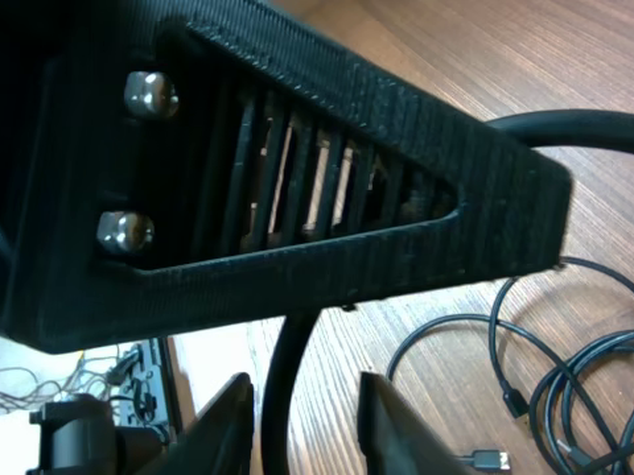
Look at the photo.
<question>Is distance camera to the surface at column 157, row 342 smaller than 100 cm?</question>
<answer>Yes</answer>
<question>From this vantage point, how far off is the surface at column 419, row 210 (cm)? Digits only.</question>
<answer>6.4</answer>
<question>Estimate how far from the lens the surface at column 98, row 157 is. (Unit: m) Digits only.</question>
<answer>0.063</answer>
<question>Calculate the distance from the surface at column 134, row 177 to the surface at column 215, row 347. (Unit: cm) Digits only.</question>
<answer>47.9</answer>
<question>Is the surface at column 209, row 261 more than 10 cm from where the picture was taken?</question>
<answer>No</answer>
